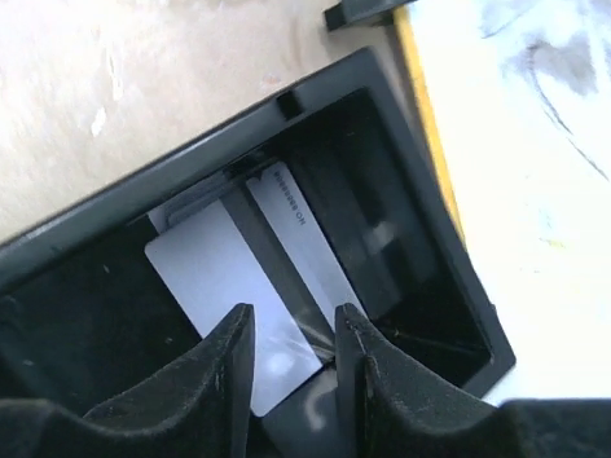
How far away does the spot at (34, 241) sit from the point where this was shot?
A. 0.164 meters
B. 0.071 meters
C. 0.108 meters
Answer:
C
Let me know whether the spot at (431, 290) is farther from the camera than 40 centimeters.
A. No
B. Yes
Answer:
A
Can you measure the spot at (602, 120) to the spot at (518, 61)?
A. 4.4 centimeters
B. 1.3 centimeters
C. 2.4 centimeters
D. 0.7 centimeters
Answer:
A
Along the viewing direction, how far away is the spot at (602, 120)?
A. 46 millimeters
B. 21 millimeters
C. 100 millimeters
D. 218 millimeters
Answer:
D
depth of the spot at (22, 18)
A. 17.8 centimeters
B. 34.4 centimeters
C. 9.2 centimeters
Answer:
A
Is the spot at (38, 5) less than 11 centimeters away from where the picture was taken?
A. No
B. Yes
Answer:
A
